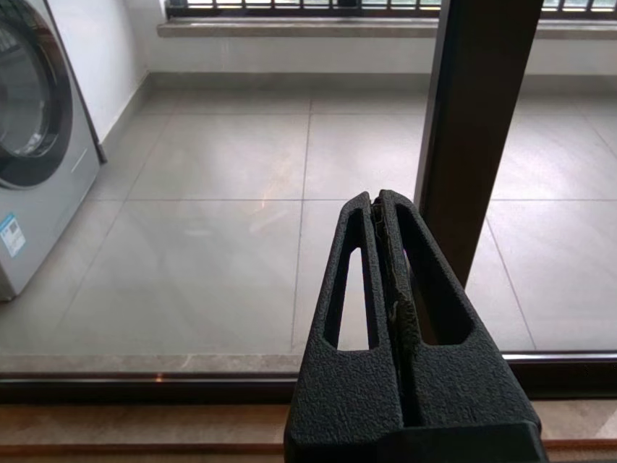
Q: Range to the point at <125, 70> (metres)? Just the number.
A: 1.749
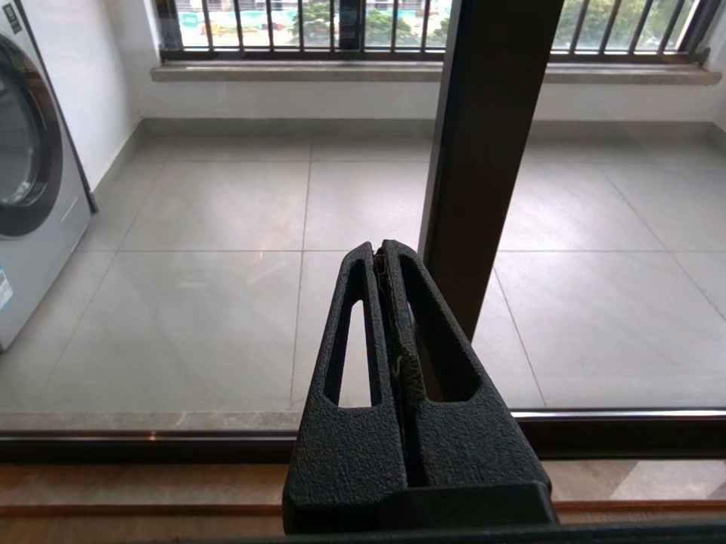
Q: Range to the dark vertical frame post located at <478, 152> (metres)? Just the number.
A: 0.524
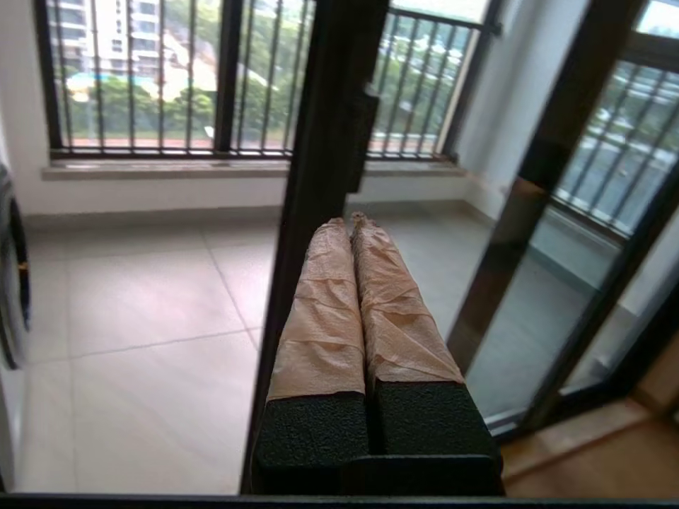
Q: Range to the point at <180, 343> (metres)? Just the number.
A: 1.589
